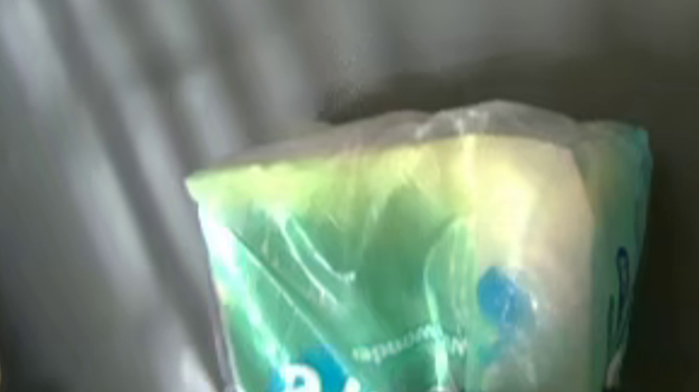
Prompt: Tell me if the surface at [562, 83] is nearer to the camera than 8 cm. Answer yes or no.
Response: no

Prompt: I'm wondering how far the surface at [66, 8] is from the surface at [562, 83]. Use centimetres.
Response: approx. 8.3 cm

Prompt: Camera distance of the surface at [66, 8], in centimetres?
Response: approx. 13.6 cm

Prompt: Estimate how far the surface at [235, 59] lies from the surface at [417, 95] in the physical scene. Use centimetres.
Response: approx. 3.1 cm

